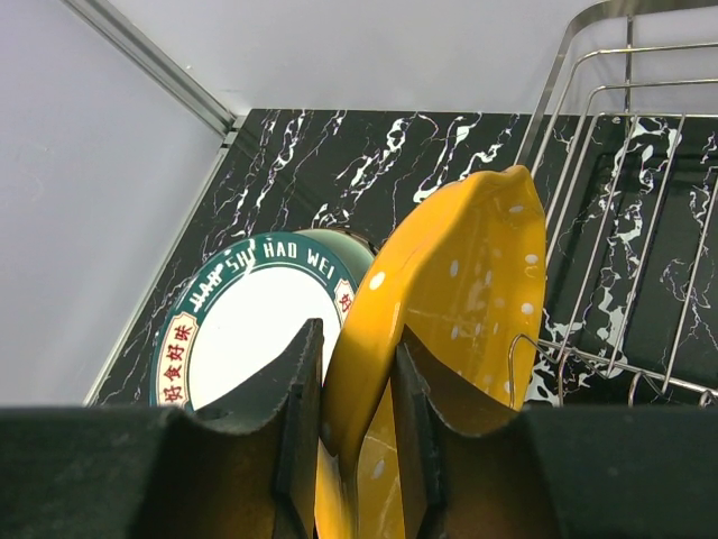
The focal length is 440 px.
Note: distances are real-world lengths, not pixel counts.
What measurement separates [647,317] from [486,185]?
0.682ft

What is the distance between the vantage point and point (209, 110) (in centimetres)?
65.9

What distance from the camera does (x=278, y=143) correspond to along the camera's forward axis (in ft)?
1.895

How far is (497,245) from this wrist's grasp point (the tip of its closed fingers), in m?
0.096

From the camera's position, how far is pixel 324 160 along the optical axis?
1.710 feet

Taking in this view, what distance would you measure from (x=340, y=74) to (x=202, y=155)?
0.312 m

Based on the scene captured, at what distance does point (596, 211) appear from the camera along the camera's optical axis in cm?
34.4

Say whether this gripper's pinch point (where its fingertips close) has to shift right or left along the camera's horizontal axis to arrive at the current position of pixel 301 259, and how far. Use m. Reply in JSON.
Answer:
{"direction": "left", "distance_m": 0.049}

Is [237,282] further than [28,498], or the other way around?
[237,282]

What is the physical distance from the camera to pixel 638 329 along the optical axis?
0.299 metres

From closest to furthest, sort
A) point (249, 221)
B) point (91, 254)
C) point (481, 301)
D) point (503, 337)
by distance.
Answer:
point (481, 301), point (503, 337), point (249, 221), point (91, 254)

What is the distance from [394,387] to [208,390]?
0.283 meters

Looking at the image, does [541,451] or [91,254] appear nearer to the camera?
[541,451]

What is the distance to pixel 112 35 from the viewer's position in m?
0.539

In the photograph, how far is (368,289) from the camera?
0.438 feet

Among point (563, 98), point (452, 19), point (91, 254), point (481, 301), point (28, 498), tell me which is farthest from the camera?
point (91, 254)

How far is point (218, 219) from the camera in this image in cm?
57.6

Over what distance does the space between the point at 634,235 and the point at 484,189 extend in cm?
21.8

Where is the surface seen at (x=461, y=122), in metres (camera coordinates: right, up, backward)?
(0.099, 0.153, -0.443)

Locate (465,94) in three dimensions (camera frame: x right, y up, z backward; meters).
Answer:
(0.098, 0.173, -0.423)

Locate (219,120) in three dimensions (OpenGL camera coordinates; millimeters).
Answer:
(-223, 237, -676)

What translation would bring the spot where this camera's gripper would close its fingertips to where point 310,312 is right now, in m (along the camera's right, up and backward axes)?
(-0.040, -0.011, -0.198)

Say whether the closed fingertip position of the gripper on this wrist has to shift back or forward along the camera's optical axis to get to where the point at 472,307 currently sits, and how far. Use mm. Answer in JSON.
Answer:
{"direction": "forward", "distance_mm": 59}

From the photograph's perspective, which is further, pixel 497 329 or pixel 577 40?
pixel 577 40

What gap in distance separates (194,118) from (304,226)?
312 mm

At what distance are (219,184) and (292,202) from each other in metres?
0.150

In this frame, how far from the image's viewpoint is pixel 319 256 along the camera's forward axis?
346mm
